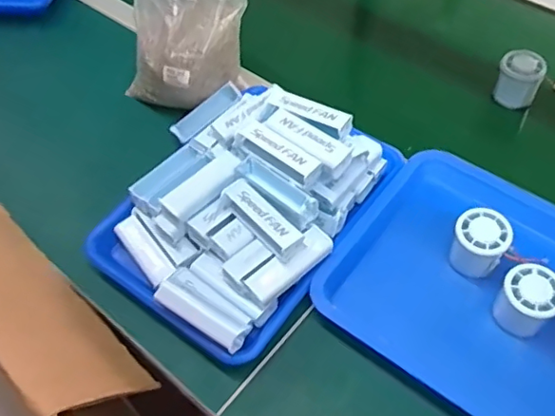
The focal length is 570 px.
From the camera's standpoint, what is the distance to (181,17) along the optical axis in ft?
2.411

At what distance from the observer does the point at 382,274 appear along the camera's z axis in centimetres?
64.5

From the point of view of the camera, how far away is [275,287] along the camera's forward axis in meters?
0.589

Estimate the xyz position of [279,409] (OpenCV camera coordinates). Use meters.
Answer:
(0.002, 0.202, 0.572)

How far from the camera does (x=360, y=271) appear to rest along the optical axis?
2.116ft

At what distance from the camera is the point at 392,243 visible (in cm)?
66.1

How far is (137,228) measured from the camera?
0.686 meters

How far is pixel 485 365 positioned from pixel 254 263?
26.6cm

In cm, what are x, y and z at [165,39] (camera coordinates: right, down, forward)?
(-14.5, -21.9, 73.7)

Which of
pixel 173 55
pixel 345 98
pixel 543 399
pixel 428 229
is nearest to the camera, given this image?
pixel 543 399

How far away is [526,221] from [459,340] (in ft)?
0.510

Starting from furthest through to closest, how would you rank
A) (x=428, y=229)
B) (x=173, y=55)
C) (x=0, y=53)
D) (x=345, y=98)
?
(x=345, y=98)
(x=0, y=53)
(x=173, y=55)
(x=428, y=229)

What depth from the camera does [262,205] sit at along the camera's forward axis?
0.609m

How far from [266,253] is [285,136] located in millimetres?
131

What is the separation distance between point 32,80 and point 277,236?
0.633m

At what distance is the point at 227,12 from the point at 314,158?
0.244m

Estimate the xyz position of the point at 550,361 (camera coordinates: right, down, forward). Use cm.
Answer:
(28.0, 15.7, 58.3)

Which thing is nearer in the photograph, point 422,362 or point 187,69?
point 422,362

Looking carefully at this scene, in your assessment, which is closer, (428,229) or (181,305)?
(181,305)

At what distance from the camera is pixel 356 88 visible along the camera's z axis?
4.418 feet

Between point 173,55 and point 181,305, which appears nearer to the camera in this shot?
point 181,305

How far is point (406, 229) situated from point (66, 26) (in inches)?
27.95

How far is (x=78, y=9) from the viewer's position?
0.994 meters
